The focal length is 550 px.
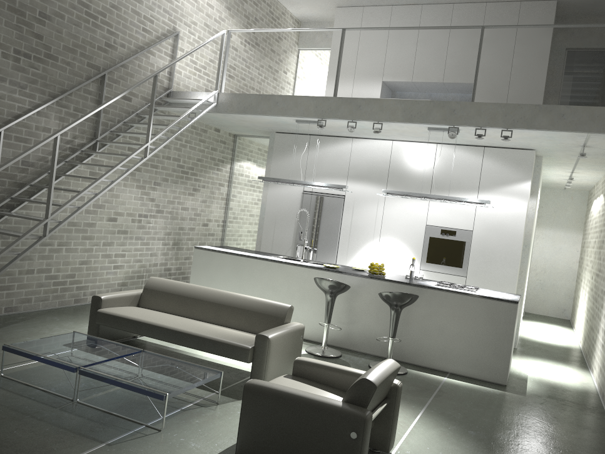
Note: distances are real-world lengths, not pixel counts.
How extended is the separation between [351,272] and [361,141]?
9.13 feet

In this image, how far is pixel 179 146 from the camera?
30.1ft

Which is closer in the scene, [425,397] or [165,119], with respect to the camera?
[425,397]

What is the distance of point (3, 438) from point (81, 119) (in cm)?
361

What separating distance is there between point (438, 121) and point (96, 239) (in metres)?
4.91

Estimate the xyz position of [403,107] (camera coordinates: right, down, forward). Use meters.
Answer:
(1.33, -1.56, 7.28)

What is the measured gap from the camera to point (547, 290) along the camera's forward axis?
13124 mm

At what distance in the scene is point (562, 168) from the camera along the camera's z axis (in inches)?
378

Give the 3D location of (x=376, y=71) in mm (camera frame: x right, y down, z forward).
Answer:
(1486, -3138, 11201)

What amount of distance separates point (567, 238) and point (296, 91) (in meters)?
7.16

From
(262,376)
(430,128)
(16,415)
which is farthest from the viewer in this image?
(430,128)

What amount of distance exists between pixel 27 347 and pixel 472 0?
31.4 feet

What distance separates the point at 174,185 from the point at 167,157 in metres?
0.51

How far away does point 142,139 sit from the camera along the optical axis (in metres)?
8.34

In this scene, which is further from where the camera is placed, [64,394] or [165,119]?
[165,119]

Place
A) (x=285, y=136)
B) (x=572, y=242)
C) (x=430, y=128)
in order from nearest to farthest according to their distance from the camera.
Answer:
(x=430, y=128) < (x=285, y=136) < (x=572, y=242)

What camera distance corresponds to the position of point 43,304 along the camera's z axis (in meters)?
7.03

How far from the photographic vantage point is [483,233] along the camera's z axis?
8.28 meters

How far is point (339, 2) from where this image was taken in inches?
446

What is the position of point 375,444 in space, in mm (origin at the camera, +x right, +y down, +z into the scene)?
(523, 1567, 4009)

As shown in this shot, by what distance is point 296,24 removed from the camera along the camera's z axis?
41.3 feet

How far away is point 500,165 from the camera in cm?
821
